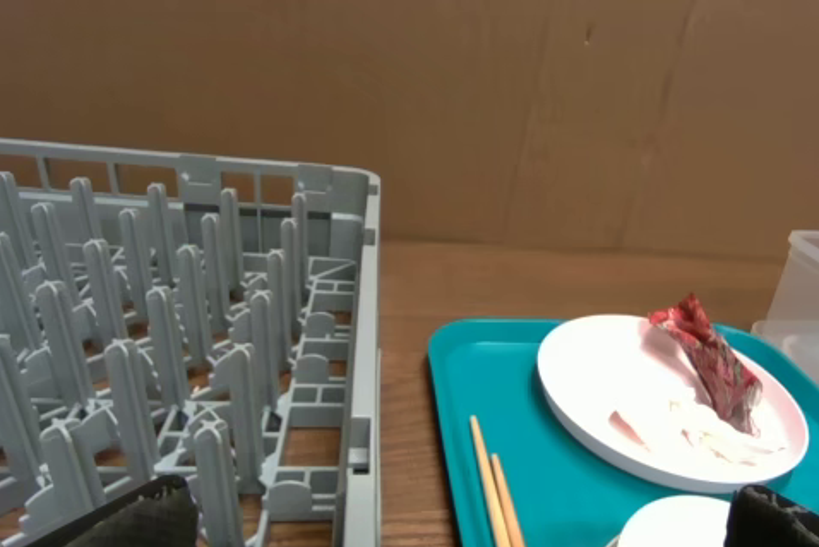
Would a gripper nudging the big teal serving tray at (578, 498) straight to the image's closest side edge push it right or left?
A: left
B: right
B
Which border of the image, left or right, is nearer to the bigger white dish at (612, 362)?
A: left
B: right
B
